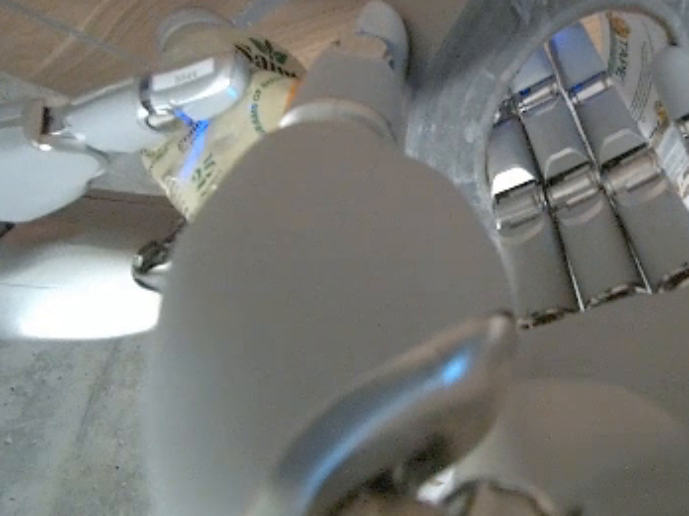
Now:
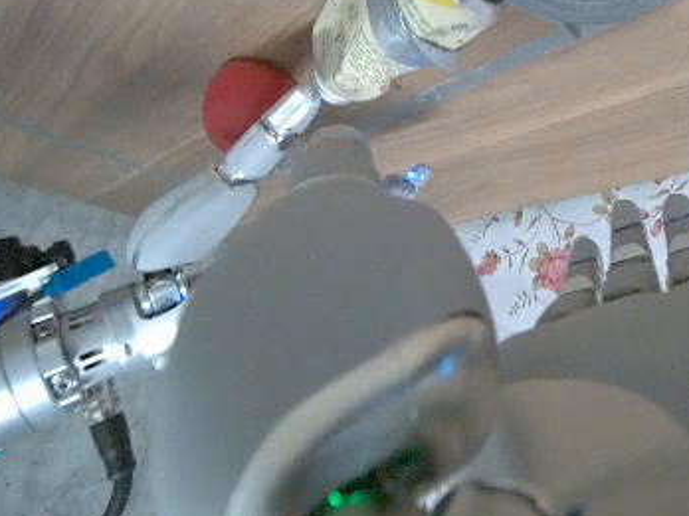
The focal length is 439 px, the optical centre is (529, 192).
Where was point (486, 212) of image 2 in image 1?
hidden
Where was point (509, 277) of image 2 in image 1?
hidden
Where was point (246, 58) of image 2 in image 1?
out of view
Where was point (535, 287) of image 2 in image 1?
hidden
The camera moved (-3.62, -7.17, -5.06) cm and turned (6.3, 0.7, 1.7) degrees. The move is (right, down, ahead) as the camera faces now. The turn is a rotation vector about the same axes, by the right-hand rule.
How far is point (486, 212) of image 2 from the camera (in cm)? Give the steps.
Match in image 1: hidden, so can't triangulate
Estimated depth ≈ 63.8 cm
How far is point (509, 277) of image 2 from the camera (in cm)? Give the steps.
Match in image 1: hidden, so can't triangulate
Estimated depth ≈ 60.8 cm
